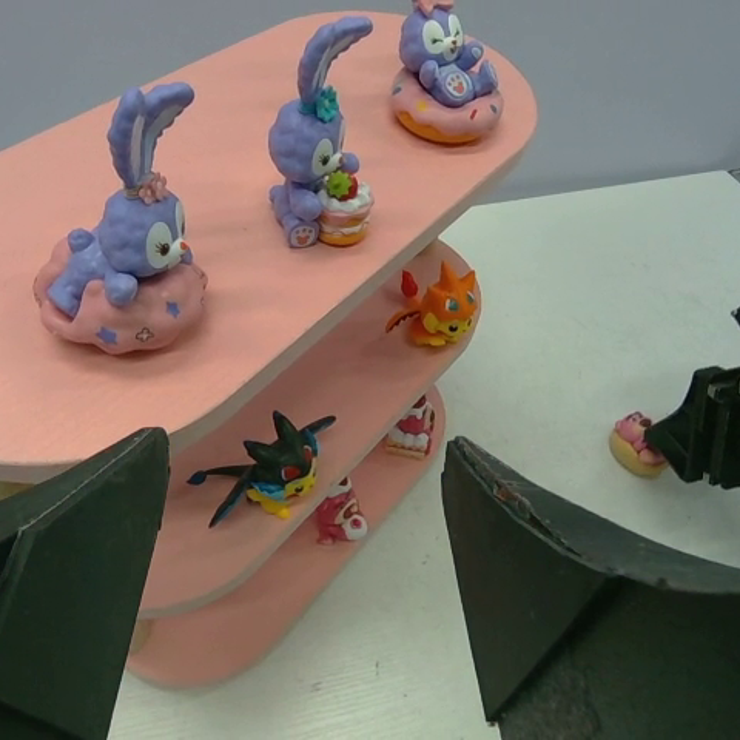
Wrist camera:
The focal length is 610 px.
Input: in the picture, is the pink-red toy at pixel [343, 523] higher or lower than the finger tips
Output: lower
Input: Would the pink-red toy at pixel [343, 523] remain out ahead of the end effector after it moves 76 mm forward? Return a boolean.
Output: true
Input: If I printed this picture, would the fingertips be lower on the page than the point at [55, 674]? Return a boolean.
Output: false
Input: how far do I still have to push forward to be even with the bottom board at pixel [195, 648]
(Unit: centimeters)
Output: 5.1
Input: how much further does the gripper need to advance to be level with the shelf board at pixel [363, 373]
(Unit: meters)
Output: 0.192
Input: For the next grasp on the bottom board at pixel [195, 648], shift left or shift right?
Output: left
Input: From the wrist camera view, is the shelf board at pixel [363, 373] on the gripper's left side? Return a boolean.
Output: false
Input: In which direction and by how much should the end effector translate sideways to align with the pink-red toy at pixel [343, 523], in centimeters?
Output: right: 1.9
